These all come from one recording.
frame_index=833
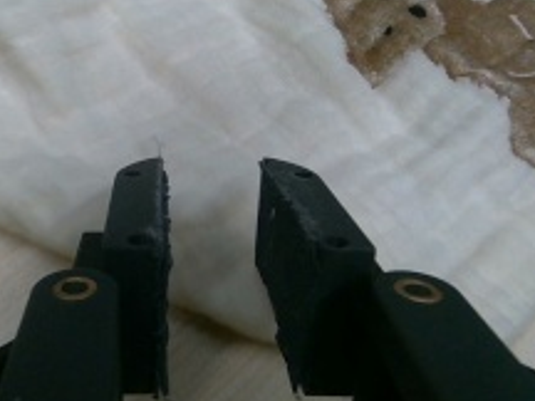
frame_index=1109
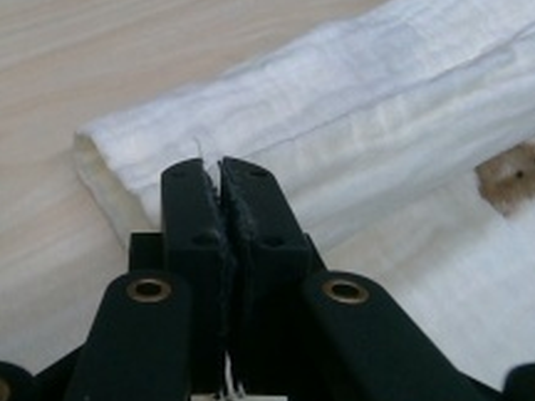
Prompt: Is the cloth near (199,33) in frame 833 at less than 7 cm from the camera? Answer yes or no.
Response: No.

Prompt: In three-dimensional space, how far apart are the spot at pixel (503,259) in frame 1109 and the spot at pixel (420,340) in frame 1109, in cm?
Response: I get 12.1 cm.

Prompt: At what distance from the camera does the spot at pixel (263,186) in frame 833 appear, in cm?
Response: Depth: 10.0 cm.

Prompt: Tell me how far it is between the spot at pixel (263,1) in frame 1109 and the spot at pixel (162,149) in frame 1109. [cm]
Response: 9.6 cm or so.

